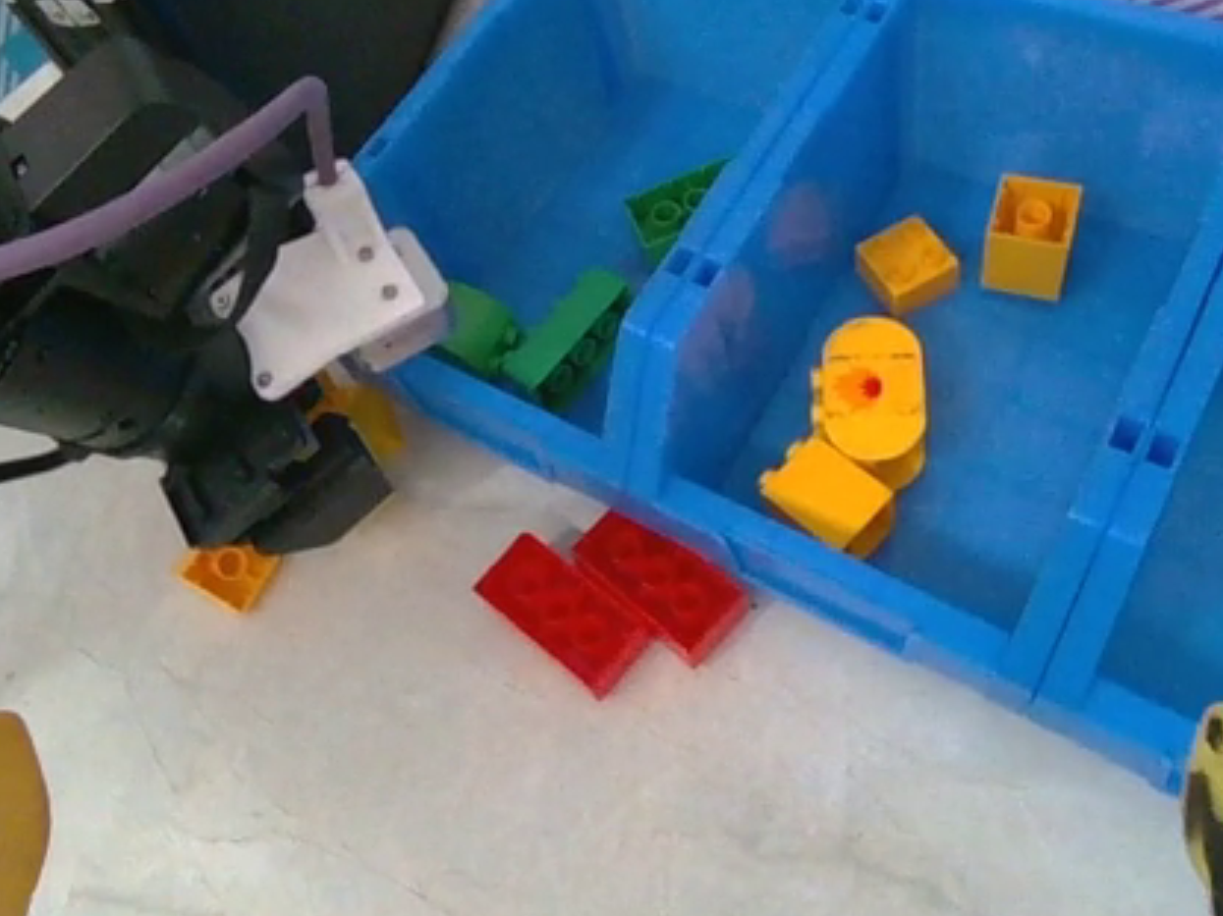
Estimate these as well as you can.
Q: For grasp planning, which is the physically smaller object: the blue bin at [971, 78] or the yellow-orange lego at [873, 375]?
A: the yellow-orange lego
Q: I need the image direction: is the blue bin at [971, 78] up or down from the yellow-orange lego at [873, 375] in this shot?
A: up
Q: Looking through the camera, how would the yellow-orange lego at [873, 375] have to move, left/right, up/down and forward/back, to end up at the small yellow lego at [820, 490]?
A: left 2.5 cm, down 4.2 cm, back 2.3 cm
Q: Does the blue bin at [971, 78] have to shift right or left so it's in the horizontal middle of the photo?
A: left
